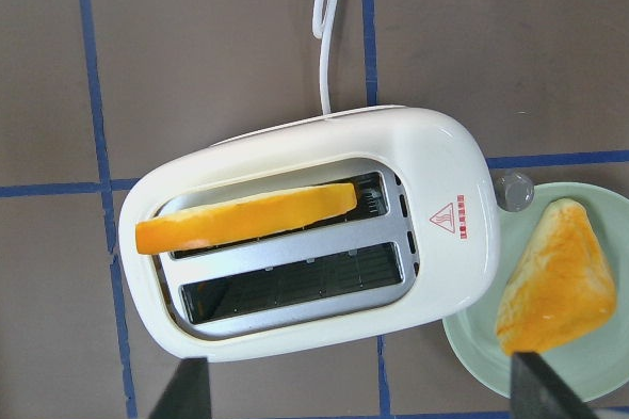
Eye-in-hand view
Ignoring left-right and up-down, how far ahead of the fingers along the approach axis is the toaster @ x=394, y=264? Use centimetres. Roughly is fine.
Approximately 14 centimetres.
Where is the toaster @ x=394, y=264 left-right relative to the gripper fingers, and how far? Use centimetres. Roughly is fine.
Right 3 centimetres.
